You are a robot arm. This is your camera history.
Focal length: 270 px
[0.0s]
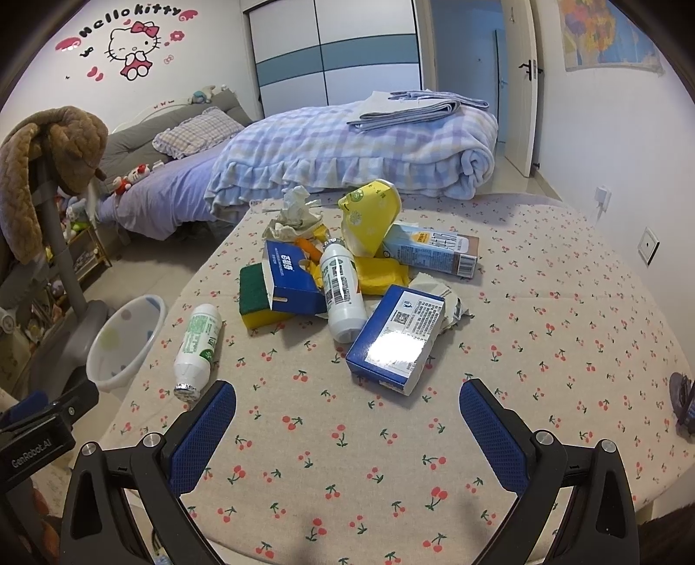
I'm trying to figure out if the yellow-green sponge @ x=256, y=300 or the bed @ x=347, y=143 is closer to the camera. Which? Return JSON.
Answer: {"answer": "yellow-green sponge"}
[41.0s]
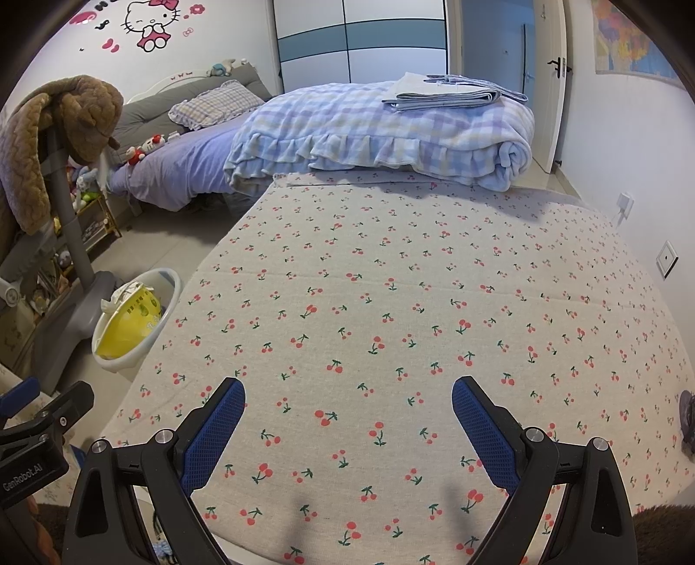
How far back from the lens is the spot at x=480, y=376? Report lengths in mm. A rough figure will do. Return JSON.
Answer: {"answer_mm": 204}
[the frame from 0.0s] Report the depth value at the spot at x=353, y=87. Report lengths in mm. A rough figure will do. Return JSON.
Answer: {"answer_mm": 1821}
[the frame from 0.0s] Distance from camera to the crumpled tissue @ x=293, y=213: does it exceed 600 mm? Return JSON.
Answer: {"answer": false}
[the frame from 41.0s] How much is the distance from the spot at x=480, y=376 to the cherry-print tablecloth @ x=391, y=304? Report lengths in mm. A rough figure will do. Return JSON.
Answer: {"answer_mm": 111}
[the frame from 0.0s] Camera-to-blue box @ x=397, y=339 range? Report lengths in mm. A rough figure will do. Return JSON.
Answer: {"answer_mm": 219}
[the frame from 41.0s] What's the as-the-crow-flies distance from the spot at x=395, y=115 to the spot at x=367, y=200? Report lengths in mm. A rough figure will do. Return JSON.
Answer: {"answer_mm": 178}
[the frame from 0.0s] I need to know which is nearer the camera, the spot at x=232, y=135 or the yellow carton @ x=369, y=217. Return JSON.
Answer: {"answer": "yellow carton @ x=369, y=217"}
